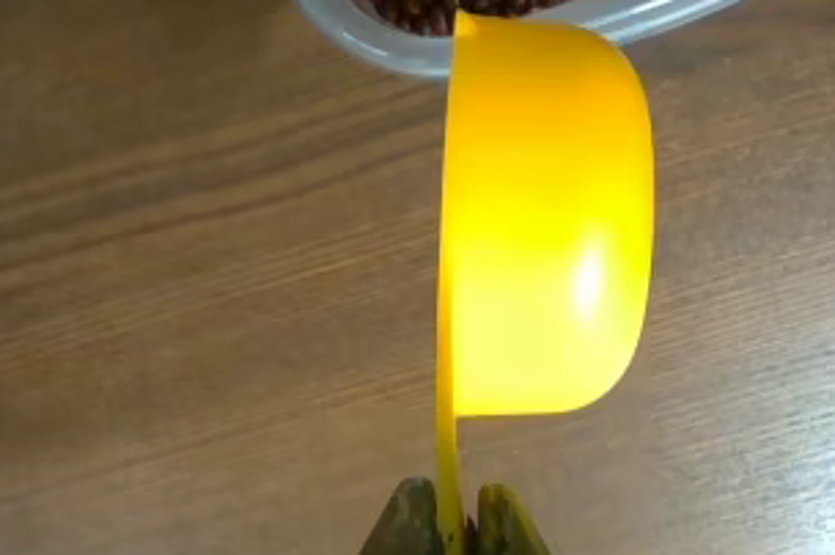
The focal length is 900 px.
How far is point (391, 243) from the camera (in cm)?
29.8
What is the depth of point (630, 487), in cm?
30.2
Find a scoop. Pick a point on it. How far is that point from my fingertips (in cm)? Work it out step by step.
Where the fingertips would meet: pixel (465, 527), depth ~ 9.5 cm
Scoop: pixel (545, 218), depth ~ 10.0 cm
Forward = object depth - fingertip depth = 10.0 - 9.5 = 0.5 cm
Right of the fingertips ~ 0.9 cm
Down from the fingertips ~ -3.3 cm
Total distance = sqrt(forward**2 + right**2 + down**2) = sqrt(0.5**2 + 0.9**2 + (-3.3)**2) = 3.5 cm
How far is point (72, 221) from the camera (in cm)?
30.0
